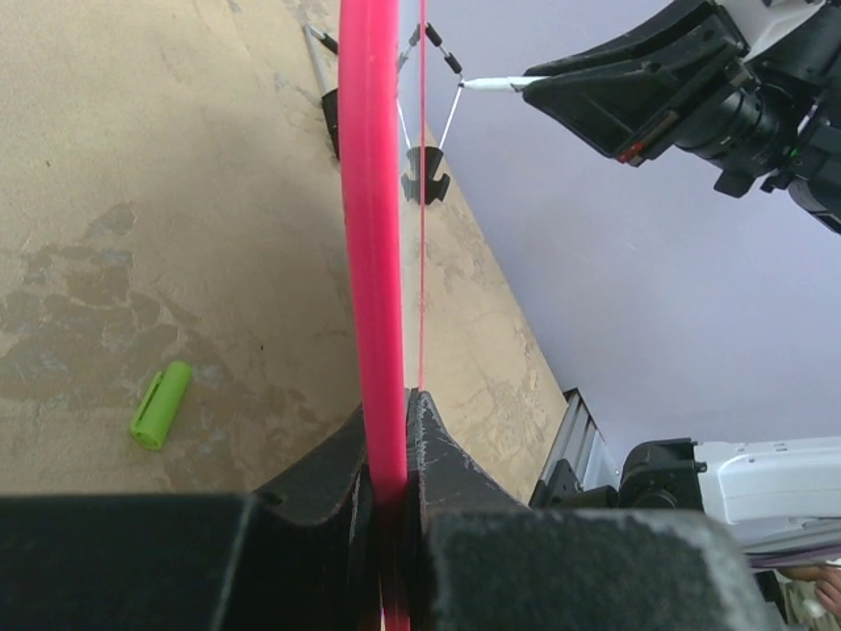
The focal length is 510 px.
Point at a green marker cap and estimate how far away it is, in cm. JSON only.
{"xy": [159, 408], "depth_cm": 22.5}
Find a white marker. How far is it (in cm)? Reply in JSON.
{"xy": [506, 84], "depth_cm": 34.0}
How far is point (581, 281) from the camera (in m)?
0.739
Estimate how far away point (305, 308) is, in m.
0.347
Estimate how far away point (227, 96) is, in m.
0.370
